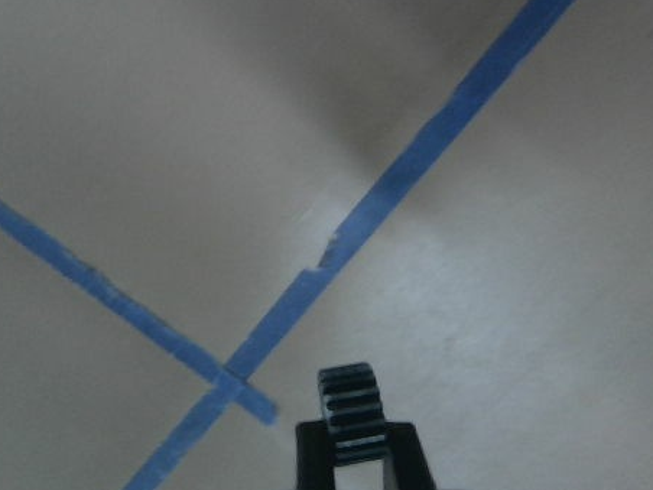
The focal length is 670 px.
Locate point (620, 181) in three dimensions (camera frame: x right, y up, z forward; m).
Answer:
(0.089, 0.019, 0.205)

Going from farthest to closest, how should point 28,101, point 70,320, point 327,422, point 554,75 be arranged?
point 70,320, point 28,101, point 554,75, point 327,422

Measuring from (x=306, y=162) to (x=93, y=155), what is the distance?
0.237ft

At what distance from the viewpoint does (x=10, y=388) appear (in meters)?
0.258

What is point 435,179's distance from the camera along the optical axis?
0.211 m

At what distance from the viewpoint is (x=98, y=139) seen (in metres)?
0.219

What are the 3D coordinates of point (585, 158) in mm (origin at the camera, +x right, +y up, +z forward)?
(78, 26, 204)

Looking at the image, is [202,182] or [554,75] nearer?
[554,75]

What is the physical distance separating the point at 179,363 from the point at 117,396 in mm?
30

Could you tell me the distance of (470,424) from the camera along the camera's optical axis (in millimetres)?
238

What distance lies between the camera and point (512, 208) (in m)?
0.212

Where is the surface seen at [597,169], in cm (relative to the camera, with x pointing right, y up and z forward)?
(8.2, 2.3, 20.5)

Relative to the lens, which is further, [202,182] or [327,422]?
[202,182]

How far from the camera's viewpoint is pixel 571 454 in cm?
23.7

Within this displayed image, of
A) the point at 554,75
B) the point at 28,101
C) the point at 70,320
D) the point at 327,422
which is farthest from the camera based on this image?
the point at 70,320

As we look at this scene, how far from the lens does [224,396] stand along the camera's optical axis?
247 mm

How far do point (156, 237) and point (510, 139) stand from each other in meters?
0.120

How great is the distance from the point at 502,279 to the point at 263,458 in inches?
4.39

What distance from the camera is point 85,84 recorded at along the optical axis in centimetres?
21.3

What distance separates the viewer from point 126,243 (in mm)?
231

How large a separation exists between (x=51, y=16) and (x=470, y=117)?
135 millimetres
